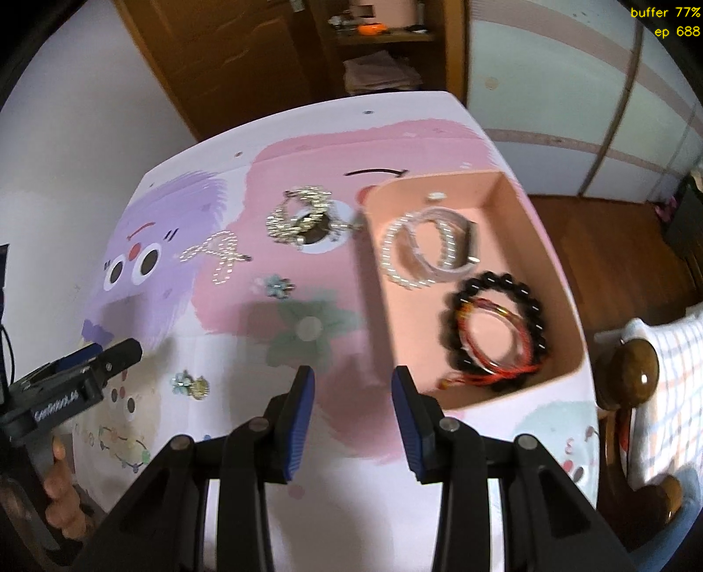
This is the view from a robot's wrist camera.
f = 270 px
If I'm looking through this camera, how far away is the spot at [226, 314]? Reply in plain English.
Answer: The distance from the camera to the spot at [226, 314] is 9.3in.
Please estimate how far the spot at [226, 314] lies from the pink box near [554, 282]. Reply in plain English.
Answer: The vector from the spot at [226, 314] to the pink box near [554, 282] has a length of 11.0in.
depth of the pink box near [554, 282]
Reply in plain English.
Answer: Looking through the camera, the pink box near [554, 282] is about 6.0in away.
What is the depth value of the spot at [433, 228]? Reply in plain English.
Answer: From the lens, the spot at [433, 228] is about 9.1in away.
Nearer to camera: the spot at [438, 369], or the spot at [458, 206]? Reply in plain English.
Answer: For the spot at [438, 369] versus the spot at [458, 206], closer to the camera is the spot at [438, 369].
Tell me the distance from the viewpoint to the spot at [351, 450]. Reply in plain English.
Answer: The range from the camera to the spot at [351, 450] is 6.7in.
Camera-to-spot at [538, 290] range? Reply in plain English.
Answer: The camera is separated from the spot at [538, 290] by 6.9in.
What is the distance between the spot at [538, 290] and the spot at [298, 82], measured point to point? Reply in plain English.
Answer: Taking depth into account, the spot at [538, 290] and the spot at [298, 82] are 57.9in apart.
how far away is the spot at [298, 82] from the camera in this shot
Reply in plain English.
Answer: The distance from the camera to the spot at [298, 82] is 40.2in.
